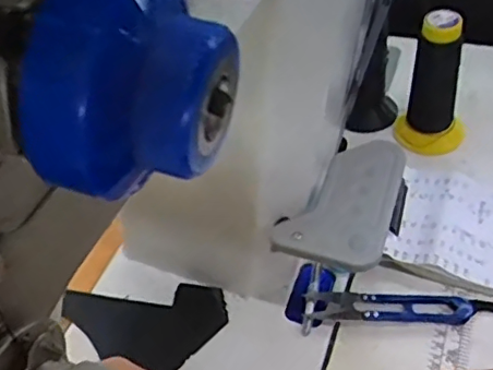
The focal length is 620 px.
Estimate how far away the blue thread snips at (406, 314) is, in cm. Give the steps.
Edge pixels: (312, 300), (474, 305)
True span ≈ 12.0 cm
Apparent span = √((474 - 312)² + (305 - 300)²) = 162 px
Depth = focal length · true span / apparent span = 620 · 12.0 / 162 = 45.9 cm
